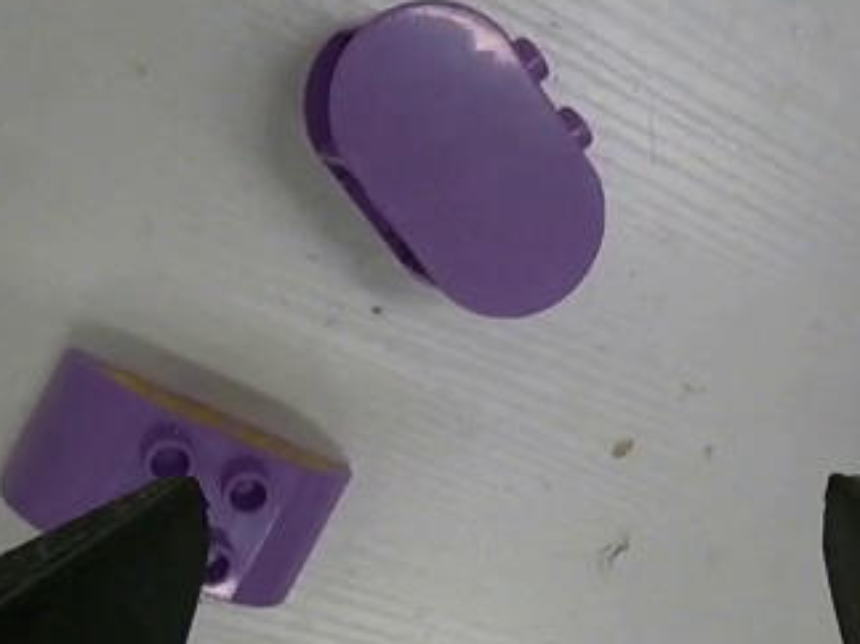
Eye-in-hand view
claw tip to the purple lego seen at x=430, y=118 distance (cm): 7.6
